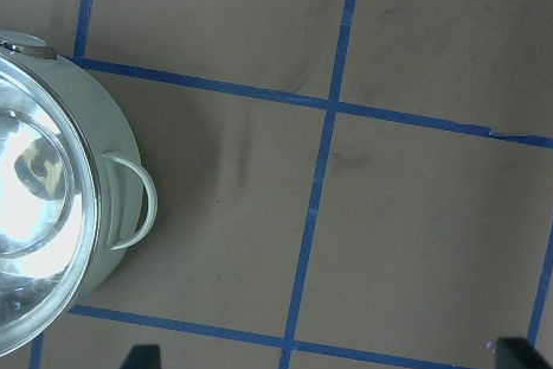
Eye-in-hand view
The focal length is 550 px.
Along where the gripper points, the separation between its tips and the pot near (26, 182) is 0.327 meters.
The lateral offset of the pot from the gripper fingertips is 0.241 meters to the left.
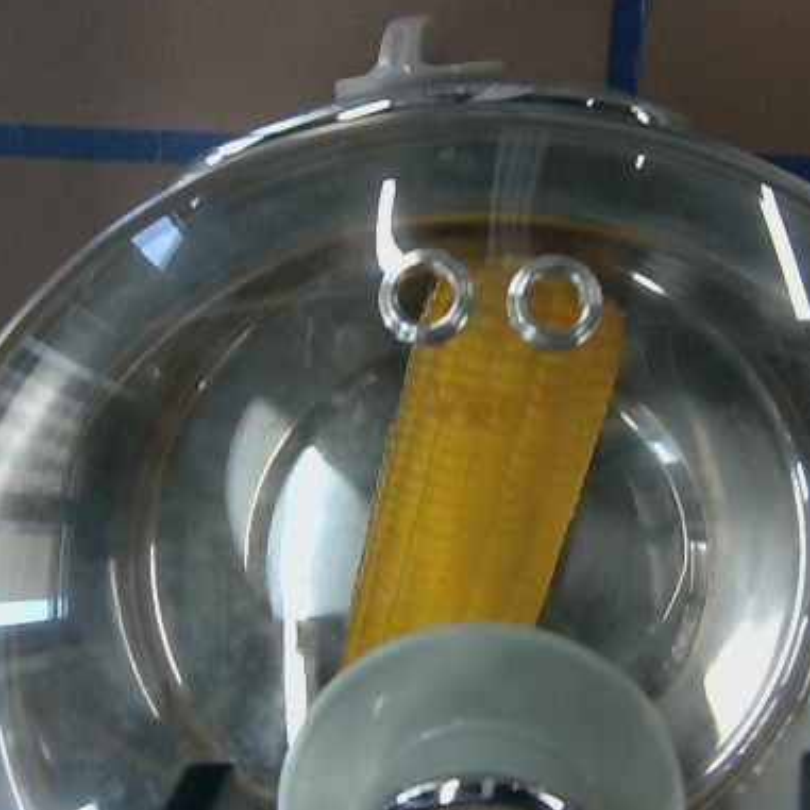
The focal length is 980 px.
Along where the gripper points, the separation between its tips and the pot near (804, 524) is 0.103 meters.
The lateral offset of the pot from the gripper fingertips is 0.085 meters to the right.
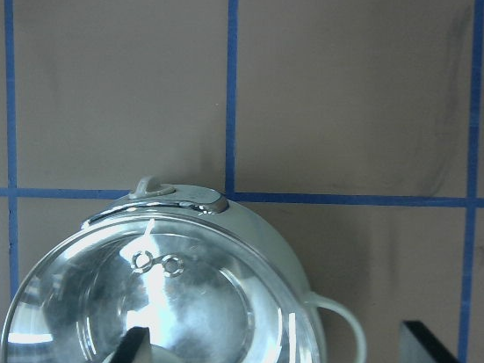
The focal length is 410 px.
Along where the gripper points, the separation between its tips and the pot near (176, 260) is 0.224 meters.
The lateral offset of the pot from the gripper fingertips is 0.075 meters to the left.
